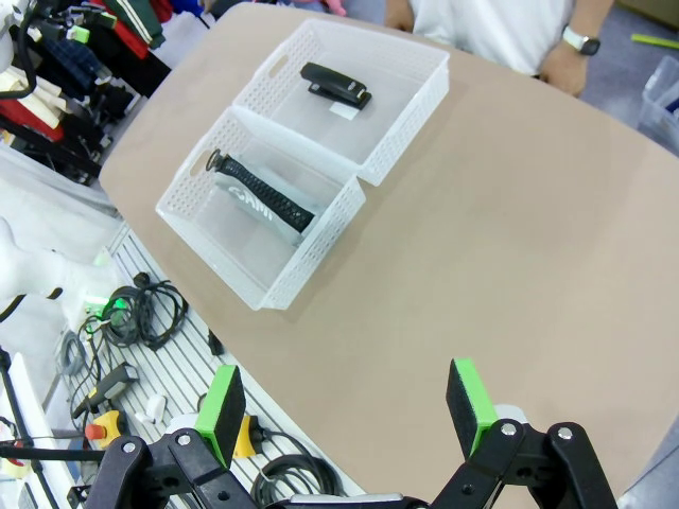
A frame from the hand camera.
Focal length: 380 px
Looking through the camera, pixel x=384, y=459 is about 42.2 cm away.
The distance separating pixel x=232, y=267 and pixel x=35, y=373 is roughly 218.4 cm.
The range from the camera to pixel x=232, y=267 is 55.5 cm.
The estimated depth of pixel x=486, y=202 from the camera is 46.2 cm.
